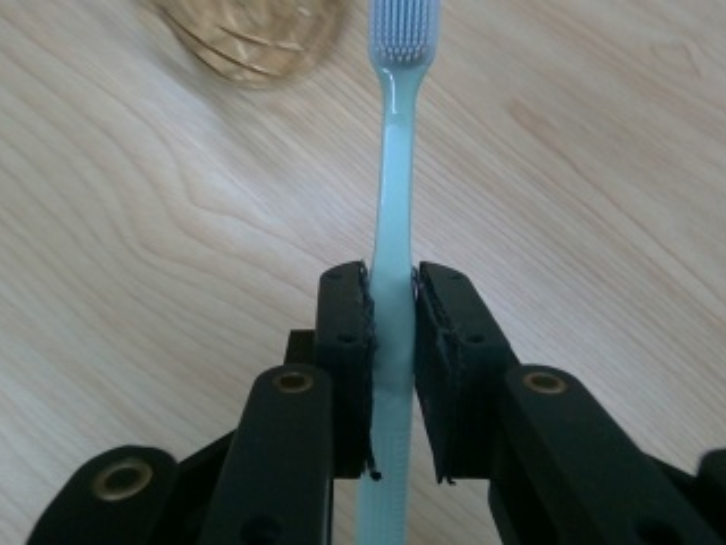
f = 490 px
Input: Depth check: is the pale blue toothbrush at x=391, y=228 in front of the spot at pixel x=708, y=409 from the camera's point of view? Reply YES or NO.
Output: YES
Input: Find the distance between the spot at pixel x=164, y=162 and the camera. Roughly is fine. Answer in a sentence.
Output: The z-distance from the camera to the spot at pixel x=164, y=162 is 190 mm.
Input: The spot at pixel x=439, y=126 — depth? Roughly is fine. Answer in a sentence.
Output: The distance between the lens and the spot at pixel x=439, y=126 is 193 mm.
